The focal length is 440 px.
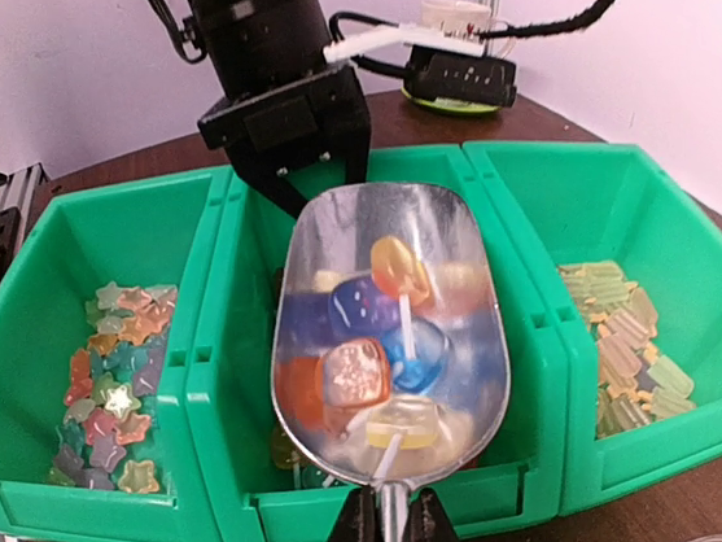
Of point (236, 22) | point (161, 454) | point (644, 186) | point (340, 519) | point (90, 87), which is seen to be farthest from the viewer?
point (90, 87)

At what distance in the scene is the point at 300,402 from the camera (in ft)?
0.335

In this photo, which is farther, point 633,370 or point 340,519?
point 633,370

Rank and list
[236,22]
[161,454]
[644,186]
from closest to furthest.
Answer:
1. [236,22]
2. [161,454]
3. [644,186]

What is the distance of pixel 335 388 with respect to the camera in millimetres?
110

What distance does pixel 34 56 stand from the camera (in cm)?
38.6

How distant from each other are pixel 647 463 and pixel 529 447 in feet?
0.179

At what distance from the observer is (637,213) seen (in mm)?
235

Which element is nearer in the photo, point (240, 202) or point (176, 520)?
point (176, 520)

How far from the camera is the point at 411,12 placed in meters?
0.615

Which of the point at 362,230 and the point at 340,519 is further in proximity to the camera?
the point at 362,230

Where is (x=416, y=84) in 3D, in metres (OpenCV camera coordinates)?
(0.025, -0.087, 0.192)

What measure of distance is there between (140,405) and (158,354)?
0.031m

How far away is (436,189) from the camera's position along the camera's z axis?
0.151 m

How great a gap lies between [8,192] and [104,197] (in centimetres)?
36.9

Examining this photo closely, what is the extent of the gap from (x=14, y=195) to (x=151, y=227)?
1.191ft

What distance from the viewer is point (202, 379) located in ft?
0.422

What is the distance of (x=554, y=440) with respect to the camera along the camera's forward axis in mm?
132

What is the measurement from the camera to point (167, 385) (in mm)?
127

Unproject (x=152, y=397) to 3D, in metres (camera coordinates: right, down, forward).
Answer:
(-0.111, 0.066, 0.209)

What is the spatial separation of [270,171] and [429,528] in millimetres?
166

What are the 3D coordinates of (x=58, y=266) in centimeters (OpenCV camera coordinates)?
(-17.6, -0.3, 21.5)

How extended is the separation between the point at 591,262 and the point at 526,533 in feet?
0.578
